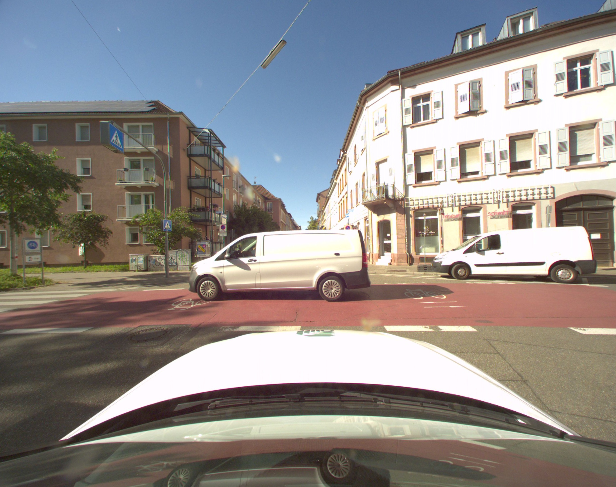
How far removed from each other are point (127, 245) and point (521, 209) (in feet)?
93.9

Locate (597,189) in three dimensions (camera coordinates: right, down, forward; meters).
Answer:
(14.14, -2.57, 11.42)

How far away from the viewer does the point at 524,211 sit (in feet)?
41.4

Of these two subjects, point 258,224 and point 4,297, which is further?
point 258,224

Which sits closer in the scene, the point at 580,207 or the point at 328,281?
the point at 328,281

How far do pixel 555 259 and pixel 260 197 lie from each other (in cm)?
4748

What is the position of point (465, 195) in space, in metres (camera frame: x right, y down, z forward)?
(8.95, -2.71, 13.47)

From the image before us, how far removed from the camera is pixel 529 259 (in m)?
8.25

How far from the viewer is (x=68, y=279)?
12.5 meters

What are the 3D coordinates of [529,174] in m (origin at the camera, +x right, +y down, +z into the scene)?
(11.67, -3.57, 12.39)

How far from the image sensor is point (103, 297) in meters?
7.36

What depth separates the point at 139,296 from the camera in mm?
7390

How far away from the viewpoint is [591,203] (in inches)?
504

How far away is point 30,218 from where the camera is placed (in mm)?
10699

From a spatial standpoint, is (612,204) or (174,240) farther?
(174,240)

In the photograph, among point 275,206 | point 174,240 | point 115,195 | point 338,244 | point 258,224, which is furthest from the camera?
point 275,206

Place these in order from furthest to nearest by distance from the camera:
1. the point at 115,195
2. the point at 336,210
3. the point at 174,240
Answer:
the point at 336,210
the point at 115,195
the point at 174,240

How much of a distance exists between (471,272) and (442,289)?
3307 mm

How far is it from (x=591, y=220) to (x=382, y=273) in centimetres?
1085

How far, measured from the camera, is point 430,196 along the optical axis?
46.5 feet

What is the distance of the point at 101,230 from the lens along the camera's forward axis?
16.3 m

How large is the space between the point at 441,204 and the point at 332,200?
1171 inches

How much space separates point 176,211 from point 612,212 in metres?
25.4
